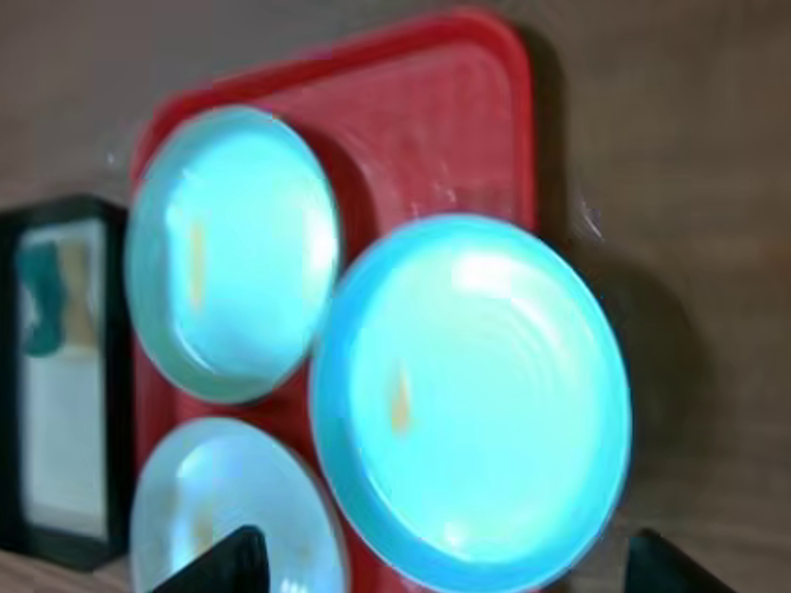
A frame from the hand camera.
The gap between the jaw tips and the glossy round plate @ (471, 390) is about 22 centimeters.
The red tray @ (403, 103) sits 30 centimeters from the gripper's fingertips.
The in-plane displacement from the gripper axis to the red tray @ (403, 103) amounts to 3 centimeters left and 5 centimeters up.
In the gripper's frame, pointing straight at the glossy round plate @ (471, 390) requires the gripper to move down.
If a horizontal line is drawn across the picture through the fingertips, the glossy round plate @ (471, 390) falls above it.
